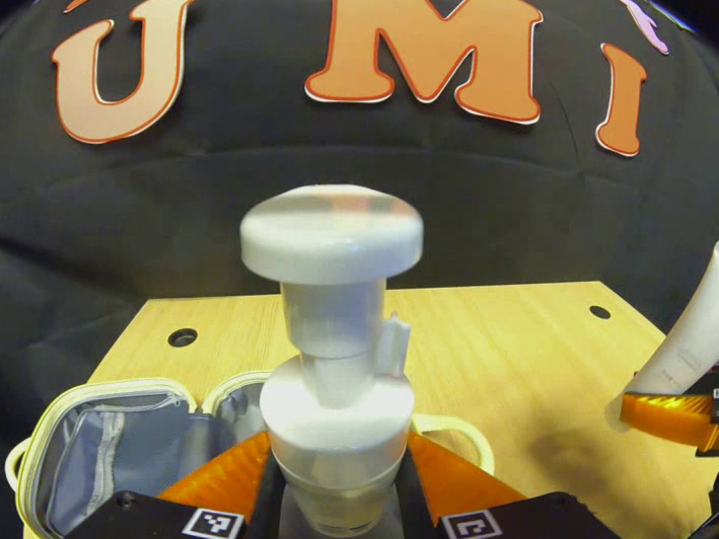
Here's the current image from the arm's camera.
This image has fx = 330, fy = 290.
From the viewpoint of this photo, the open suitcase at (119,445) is 224 mm away.
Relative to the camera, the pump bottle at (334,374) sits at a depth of 77 mm.
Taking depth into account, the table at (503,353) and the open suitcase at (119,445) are 546 mm apart.
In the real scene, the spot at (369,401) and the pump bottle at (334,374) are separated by 19 mm, point to point.
